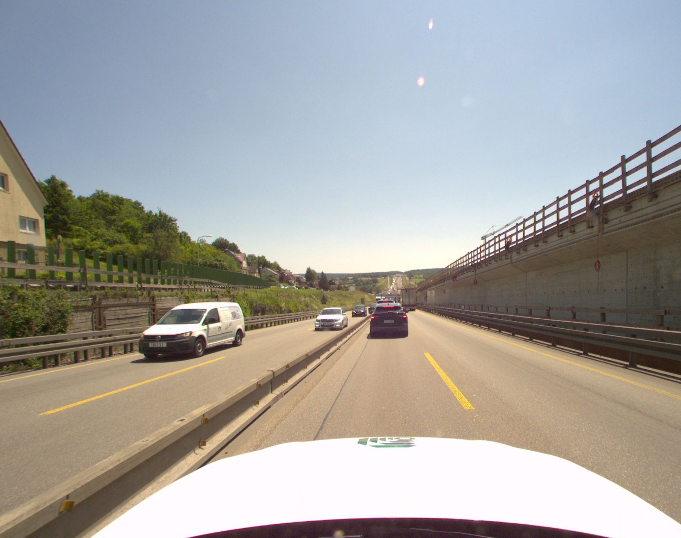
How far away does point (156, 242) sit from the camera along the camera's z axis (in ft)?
202

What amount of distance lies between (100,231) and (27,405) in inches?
2719

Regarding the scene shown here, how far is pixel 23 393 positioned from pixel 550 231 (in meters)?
19.6

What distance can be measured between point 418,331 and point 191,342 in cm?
1101

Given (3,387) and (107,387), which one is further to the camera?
(3,387)

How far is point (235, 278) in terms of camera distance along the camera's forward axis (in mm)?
33626

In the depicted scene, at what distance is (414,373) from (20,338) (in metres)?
10.8

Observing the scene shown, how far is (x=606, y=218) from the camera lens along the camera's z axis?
39.5ft

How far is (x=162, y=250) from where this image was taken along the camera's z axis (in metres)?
61.7

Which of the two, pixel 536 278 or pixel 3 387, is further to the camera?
pixel 536 278

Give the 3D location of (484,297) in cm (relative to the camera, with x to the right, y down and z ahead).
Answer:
(1407, 271, 3281)

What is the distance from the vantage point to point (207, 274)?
26.2 m

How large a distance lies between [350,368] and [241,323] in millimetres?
8115

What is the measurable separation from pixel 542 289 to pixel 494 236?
6.81m

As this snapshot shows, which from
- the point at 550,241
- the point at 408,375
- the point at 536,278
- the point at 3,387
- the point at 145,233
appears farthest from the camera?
the point at 145,233

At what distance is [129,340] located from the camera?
13.9 metres

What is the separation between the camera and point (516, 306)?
20245mm

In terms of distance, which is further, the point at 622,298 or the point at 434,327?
the point at 434,327

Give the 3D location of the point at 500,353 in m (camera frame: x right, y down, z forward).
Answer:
(4.67, 2.42, 9.57)

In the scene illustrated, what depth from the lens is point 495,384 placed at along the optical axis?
6058mm

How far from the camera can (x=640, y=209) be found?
10.4 meters

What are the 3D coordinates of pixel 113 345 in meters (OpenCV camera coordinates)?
(-7.80, 2.69, 13.14)

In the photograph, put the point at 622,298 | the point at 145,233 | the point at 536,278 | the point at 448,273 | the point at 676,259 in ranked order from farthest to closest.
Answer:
the point at 145,233
the point at 448,273
the point at 536,278
the point at 622,298
the point at 676,259
